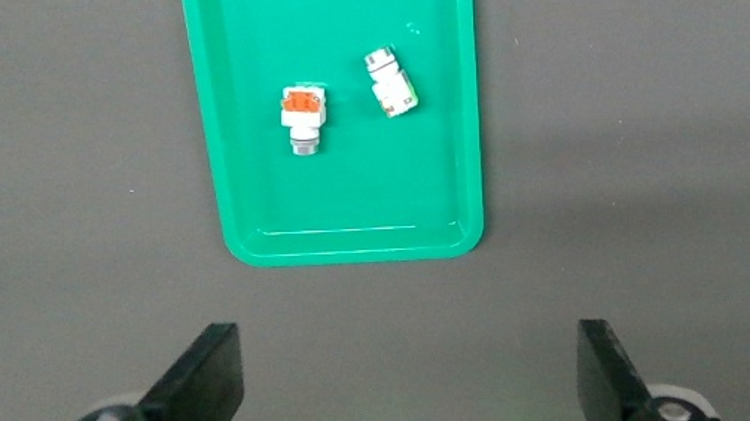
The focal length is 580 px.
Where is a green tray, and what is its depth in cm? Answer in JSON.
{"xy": [292, 0], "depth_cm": 54.9}
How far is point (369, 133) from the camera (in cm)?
58.2
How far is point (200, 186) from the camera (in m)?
0.600
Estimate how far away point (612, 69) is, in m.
0.564
